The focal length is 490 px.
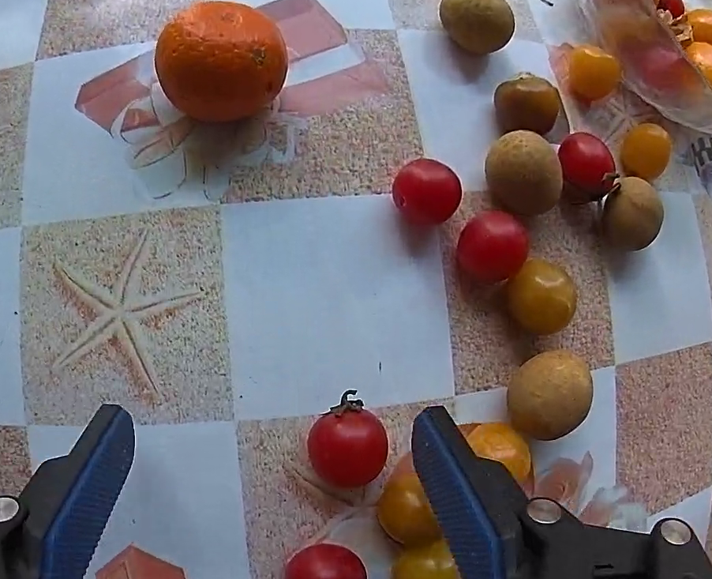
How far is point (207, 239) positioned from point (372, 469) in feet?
0.264

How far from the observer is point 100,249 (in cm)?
13.1

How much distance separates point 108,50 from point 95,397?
4.66 inches

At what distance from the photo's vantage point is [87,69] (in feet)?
0.449

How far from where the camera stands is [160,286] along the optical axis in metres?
0.134

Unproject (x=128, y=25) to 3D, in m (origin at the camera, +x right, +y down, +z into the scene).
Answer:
(-0.078, -0.096, 0.142)

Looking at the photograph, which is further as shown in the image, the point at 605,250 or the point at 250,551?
the point at 605,250

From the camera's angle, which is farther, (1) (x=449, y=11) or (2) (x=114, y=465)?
(1) (x=449, y=11)

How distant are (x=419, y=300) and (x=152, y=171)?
0.091 metres

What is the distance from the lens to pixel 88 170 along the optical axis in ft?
0.438

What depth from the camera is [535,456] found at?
0.149 metres

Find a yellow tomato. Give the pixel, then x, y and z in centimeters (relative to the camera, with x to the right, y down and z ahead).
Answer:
[404, 509], at (1.5, 5.9, 12.3)

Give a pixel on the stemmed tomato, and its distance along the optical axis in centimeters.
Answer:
[348,446], 12.2 centimeters

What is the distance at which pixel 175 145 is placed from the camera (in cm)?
14.0

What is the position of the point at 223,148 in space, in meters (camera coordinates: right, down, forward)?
(-0.040, -0.044, 0.143)

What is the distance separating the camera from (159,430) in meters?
0.128

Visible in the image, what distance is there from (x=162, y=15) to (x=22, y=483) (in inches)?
6.59

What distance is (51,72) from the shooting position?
0.134 metres
